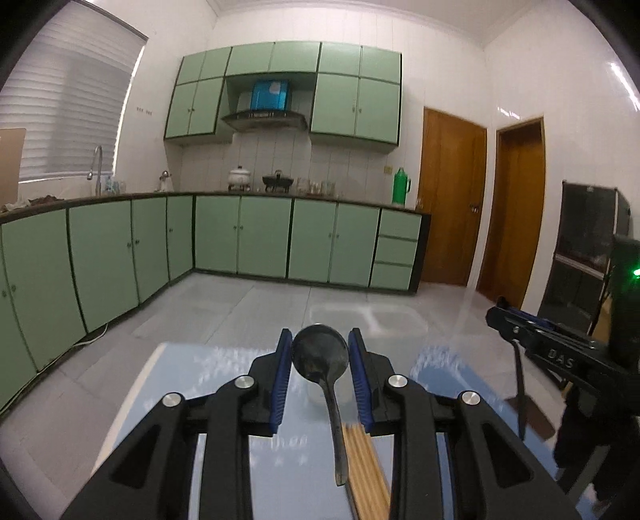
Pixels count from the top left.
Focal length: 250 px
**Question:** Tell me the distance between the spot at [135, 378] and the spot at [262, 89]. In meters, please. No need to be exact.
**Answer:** Close to 2.6 metres.

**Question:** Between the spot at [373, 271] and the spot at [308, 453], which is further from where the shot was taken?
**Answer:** Probably the spot at [373, 271].

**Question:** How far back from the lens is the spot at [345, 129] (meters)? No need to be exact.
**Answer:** 1.9 metres, roughly.

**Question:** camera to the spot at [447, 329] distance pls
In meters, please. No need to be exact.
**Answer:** About 1.6 metres from the camera.

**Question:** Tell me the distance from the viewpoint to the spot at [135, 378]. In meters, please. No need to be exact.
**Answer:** Around 0.8 metres.

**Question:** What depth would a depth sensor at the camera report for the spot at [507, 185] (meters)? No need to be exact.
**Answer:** Looks like 2.2 metres.

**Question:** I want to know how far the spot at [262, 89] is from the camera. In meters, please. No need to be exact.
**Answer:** Its depth is about 1.9 metres.

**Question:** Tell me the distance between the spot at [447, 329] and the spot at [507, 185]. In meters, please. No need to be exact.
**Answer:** roughly 2.0 metres

